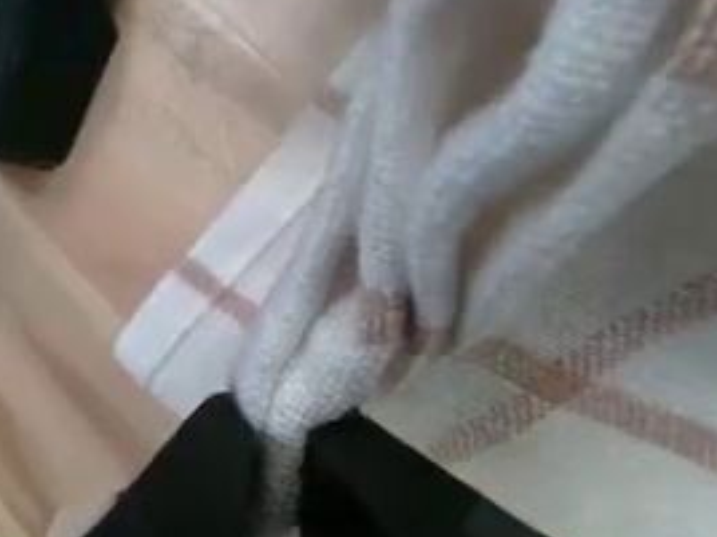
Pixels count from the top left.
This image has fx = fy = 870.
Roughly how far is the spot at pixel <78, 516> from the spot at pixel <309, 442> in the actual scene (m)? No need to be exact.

0.21

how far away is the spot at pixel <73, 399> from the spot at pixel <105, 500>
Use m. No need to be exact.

0.03

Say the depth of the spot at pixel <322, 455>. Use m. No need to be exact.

0.09

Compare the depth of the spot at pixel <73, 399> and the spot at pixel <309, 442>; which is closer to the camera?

spot at pixel <309, 442>

